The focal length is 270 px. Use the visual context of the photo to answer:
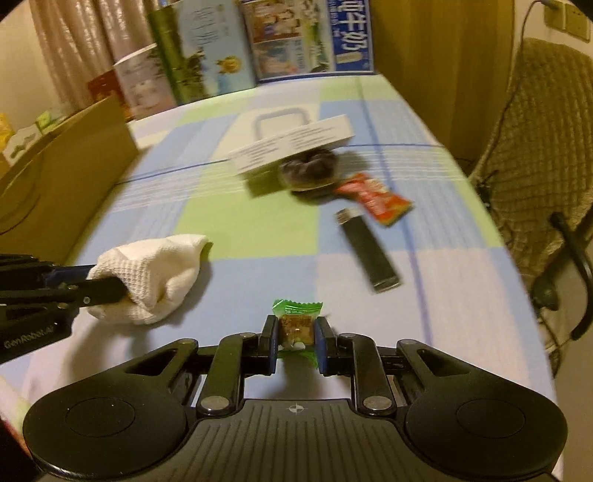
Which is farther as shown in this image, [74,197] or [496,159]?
[496,159]

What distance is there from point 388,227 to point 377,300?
0.243ft

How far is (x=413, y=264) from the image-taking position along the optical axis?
7.91 inches

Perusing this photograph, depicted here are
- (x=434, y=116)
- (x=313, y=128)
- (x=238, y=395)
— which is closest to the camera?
(x=238, y=395)

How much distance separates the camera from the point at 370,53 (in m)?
0.490

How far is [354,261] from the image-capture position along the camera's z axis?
0.695 feet

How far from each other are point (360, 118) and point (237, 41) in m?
0.360

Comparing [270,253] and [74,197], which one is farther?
[74,197]

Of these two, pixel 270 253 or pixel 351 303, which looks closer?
pixel 351 303

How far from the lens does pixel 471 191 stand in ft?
0.806

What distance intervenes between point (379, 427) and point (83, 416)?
66mm

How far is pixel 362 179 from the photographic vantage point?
254 mm

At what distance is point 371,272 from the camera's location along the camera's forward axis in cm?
19.4

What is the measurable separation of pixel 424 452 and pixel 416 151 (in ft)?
1.106

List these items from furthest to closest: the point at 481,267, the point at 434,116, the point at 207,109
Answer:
the point at 434,116 → the point at 207,109 → the point at 481,267

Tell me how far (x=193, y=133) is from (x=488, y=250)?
1.569 ft

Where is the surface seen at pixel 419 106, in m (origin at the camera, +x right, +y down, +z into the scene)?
(0.366, -0.440, 0.671)

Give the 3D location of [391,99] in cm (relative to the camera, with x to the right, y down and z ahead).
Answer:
(17.3, -28.2, 42.1)

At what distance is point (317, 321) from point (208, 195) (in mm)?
229

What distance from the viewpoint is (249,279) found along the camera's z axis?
8.52 inches

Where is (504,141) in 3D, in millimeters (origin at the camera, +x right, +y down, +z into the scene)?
(595, -326, 570)

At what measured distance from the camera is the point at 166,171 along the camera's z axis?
365 millimetres

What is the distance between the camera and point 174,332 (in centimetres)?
19.2
